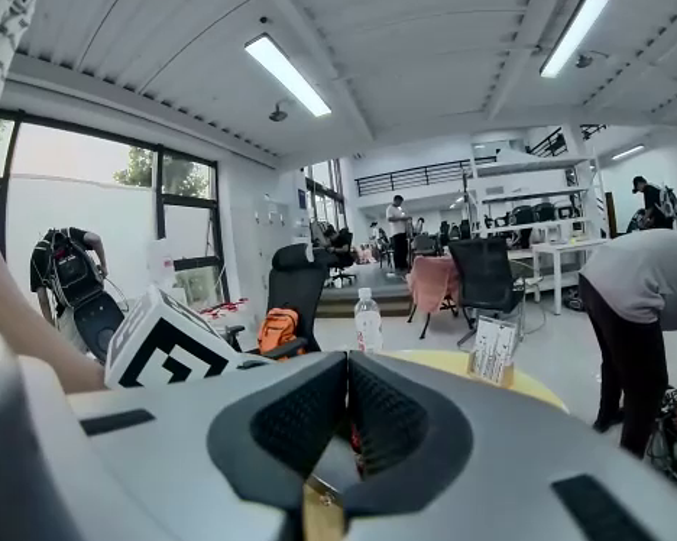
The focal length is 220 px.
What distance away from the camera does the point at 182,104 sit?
1.827 m

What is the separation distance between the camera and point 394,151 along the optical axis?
4471 mm

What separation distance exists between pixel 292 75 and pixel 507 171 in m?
2.954

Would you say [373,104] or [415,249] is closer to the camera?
[373,104]

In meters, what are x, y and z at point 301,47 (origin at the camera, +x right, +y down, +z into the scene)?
(-0.373, -1.976, 1.373)

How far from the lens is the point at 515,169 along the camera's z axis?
229.9 cm

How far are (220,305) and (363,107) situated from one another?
3.236 meters

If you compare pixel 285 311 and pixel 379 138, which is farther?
pixel 379 138

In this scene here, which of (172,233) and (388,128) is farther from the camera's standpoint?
(388,128)

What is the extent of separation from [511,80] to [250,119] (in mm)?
3271

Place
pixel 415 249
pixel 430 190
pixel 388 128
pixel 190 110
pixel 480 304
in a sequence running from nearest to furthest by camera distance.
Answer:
pixel 480 304, pixel 190 110, pixel 388 128, pixel 415 249, pixel 430 190

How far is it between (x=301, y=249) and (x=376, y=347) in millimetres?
963

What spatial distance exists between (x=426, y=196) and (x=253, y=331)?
4.299 m

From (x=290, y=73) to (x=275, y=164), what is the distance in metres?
2.550

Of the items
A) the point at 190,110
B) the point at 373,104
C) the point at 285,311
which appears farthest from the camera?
the point at 373,104

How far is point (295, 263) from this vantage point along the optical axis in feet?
4.616

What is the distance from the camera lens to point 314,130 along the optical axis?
299.1cm

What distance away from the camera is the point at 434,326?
2322mm

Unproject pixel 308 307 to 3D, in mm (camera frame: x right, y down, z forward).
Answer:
(-173, 216, 1273)

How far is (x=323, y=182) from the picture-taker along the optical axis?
4.552 m

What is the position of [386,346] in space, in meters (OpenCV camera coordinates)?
(0.477, 0.769, 2.125)

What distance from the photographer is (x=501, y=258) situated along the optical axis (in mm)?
1358

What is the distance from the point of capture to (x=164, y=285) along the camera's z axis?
1795mm
